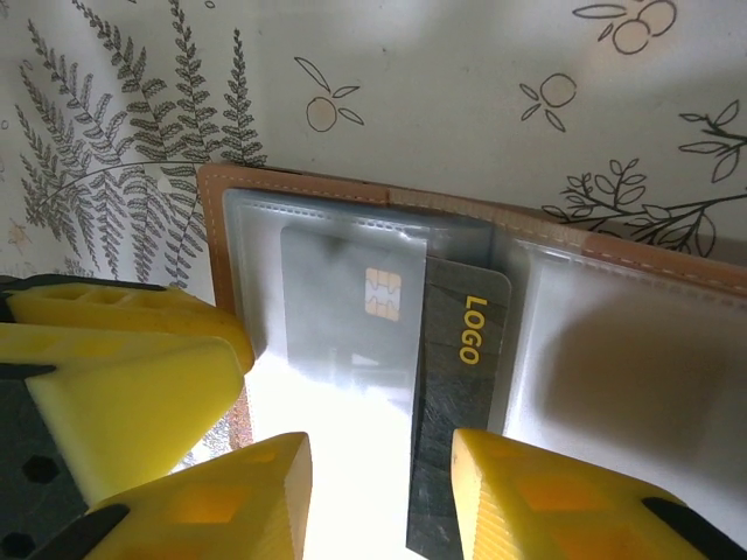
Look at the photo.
Query: Do I correct left or right to get aligned with the card holder seen at (621, 372)?
Result: Right
Query: For the fingertips to meet the black credit card seen at (465, 298), what sideways, vertical and forward/back shift is required?
Result: 0.016 m to the right; 0.031 m up; 0.010 m forward
